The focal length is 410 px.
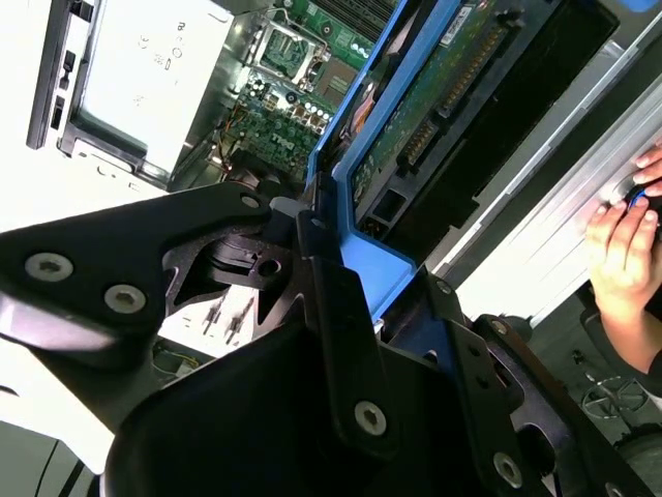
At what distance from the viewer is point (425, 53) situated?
137 millimetres

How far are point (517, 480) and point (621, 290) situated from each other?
1.871ft

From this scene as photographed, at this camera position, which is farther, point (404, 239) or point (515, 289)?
point (515, 289)

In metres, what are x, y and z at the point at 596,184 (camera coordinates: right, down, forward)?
(0.324, -0.075, 0.493)

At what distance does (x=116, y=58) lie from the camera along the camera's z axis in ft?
0.926

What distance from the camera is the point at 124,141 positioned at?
31.4 cm

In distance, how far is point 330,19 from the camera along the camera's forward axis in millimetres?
390

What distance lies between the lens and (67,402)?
0.207ft

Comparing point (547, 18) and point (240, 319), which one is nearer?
point (547, 18)

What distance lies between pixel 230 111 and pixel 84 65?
171 millimetres

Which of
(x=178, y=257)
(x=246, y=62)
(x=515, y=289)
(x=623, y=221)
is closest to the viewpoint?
(x=178, y=257)

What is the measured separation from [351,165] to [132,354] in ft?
0.363

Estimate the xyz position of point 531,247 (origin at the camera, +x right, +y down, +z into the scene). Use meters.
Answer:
(0.268, 0.002, 0.542)

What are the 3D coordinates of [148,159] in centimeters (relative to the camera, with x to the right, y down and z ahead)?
(-14.3, -6.8, 32.2)

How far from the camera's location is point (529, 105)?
106mm

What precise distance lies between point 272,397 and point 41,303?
1.51 inches

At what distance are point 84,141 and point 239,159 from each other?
0.133m

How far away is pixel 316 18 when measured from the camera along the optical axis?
1.279 feet

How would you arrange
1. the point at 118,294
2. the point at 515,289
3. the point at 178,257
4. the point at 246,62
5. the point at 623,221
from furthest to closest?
the point at 515,289 → the point at 623,221 → the point at 246,62 → the point at 178,257 → the point at 118,294

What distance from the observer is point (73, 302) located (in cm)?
6.3

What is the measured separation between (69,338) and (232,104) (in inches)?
16.19

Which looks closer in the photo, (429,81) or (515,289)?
(429,81)

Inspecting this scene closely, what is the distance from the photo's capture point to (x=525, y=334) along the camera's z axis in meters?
0.606
